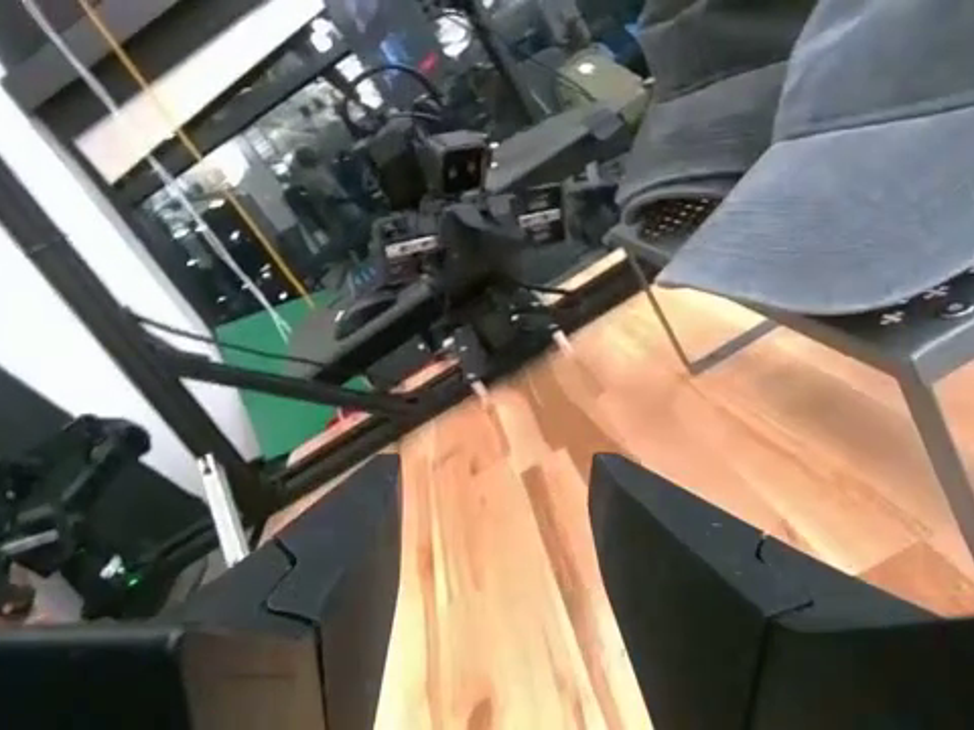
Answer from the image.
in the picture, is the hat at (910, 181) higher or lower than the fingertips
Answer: Higher.
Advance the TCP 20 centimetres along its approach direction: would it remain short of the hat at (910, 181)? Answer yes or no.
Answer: No.
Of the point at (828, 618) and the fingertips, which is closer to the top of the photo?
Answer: The fingertips.
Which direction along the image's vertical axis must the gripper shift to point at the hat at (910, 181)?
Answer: Up.
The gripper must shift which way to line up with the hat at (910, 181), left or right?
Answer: Right.
